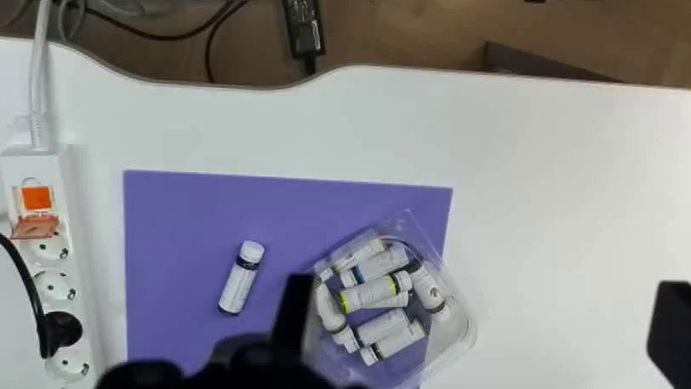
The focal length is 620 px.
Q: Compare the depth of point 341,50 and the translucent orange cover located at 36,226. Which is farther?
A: Point 341,50.
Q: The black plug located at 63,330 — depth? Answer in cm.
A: 60.0cm.
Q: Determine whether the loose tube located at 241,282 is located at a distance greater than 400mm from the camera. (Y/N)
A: Y.
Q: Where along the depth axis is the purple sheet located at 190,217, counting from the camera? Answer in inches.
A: 24.4in.
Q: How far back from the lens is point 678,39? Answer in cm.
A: 148.5cm.
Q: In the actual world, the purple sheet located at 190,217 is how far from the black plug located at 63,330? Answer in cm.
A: 15.9cm.
